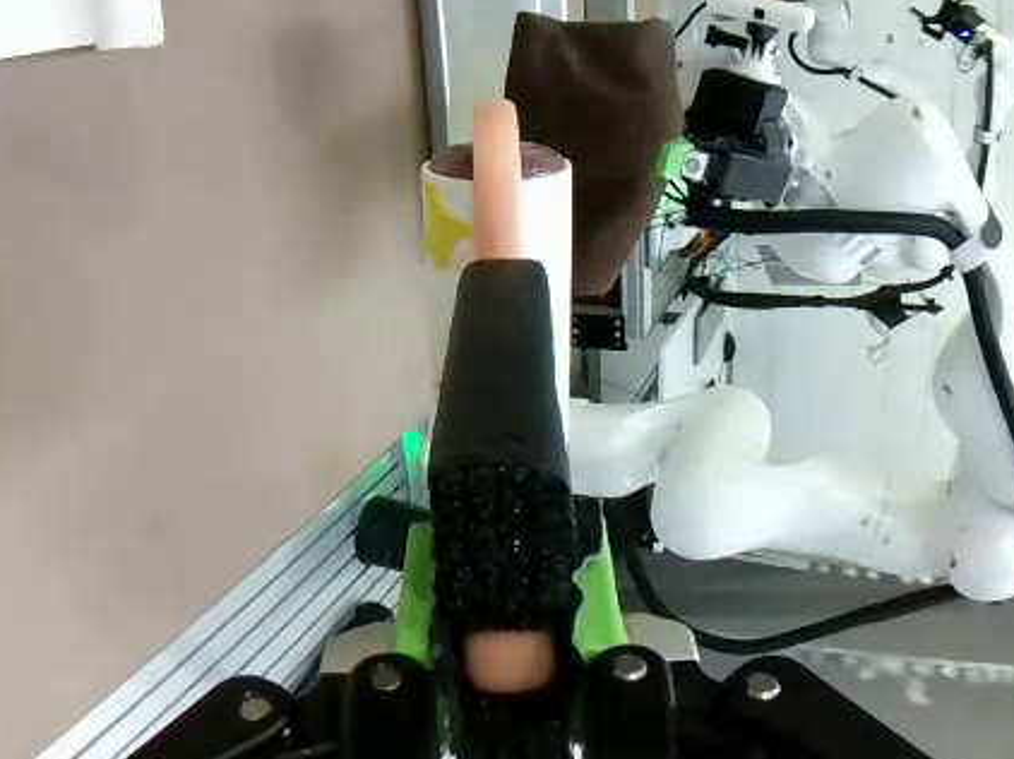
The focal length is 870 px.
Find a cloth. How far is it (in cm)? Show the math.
Position in the image: (592, 87)
Endpoints: (593, 22), (593, 294)
Apparent span = 294 − 22 = 272 px
True span ≈ 15.7 cm
Depth = focal length × true span ÷ apparent span = 870 × 15.7 ÷ 272 = 50.2 cm
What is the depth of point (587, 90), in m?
0.470
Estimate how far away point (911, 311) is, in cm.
220.7
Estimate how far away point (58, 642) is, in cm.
39.2
